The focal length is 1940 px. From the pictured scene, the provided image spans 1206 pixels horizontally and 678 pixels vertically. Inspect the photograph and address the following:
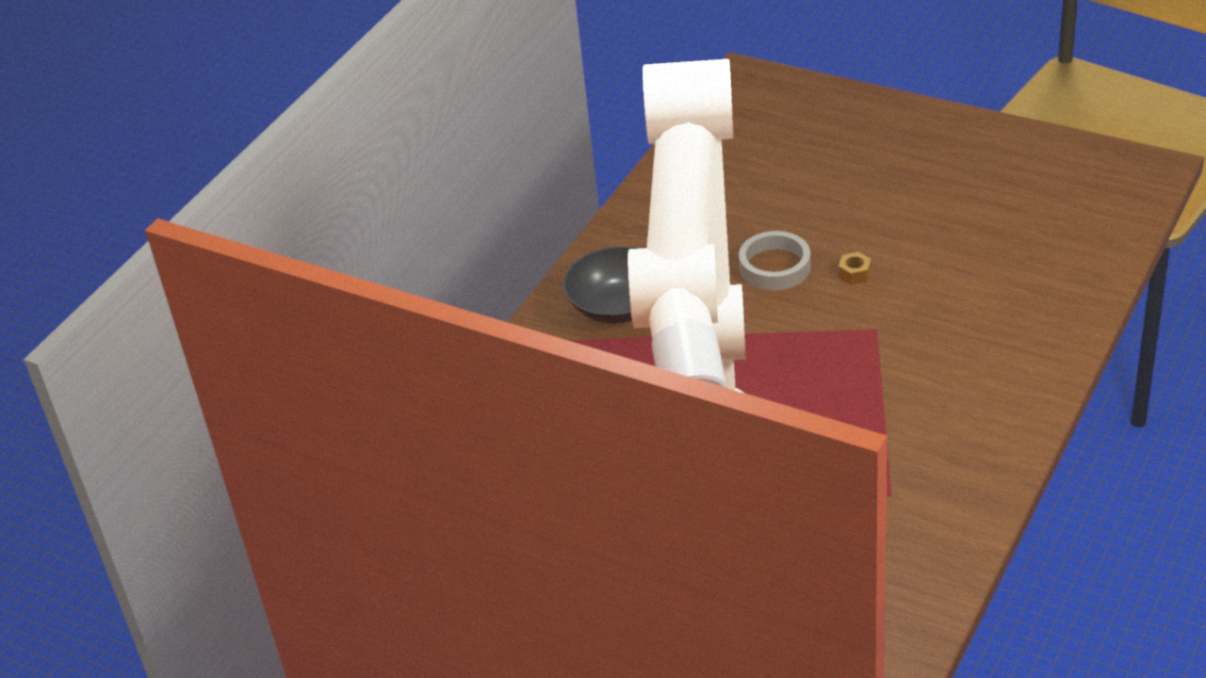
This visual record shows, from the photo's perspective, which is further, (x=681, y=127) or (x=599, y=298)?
(x=599, y=298)

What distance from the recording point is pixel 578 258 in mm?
2570

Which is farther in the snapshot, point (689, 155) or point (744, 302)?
point (744, 302)

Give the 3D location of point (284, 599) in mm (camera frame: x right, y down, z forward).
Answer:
(-360, 294, 2190)

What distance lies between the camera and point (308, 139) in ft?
8.28

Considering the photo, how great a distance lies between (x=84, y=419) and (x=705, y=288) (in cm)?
75.1

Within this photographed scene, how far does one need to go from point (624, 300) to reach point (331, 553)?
0.65 metres

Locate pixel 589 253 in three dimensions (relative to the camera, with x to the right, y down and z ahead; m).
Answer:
(-0.018, -0.113, 2.575)

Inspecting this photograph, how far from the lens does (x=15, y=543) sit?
143.91 inches

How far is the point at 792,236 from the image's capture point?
2.60 m

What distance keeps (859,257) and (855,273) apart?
3.1 cm

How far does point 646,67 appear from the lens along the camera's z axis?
6.950 feet

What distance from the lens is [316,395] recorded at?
1894mm

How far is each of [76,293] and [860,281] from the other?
2213 millimetres

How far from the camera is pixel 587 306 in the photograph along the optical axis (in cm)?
255.3

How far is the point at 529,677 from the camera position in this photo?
2.04 metres

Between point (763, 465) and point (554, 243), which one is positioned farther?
point (554, 243)
